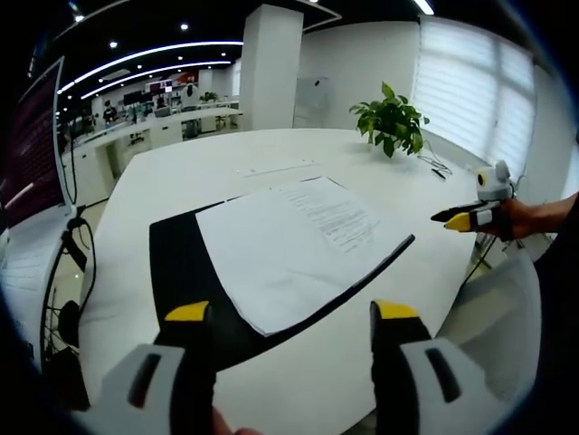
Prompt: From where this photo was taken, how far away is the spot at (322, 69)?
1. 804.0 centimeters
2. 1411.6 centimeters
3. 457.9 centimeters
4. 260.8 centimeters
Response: 4

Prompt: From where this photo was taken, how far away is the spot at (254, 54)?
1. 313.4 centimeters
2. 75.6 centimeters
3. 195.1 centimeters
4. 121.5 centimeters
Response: 3

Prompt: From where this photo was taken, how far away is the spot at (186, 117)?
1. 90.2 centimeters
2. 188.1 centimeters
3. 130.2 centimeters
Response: 2

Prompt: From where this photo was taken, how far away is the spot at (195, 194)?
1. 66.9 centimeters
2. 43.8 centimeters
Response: 2

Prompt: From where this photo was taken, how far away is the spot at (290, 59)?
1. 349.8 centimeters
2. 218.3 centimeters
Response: 2

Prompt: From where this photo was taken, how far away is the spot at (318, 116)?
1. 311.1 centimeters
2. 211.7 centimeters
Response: 1

